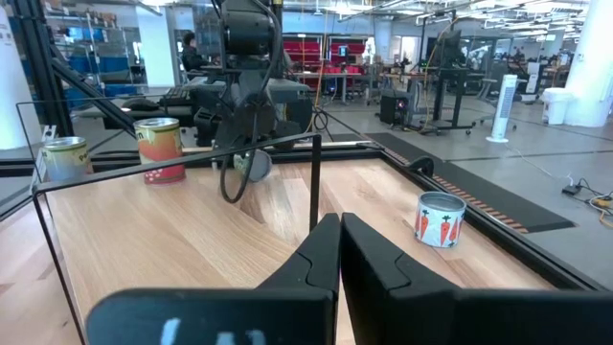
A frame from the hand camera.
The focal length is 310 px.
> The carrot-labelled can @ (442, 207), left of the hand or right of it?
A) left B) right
B
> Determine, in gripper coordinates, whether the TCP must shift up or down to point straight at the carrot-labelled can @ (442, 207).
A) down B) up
A
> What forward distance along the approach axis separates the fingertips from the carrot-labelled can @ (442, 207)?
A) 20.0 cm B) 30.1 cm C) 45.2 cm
B
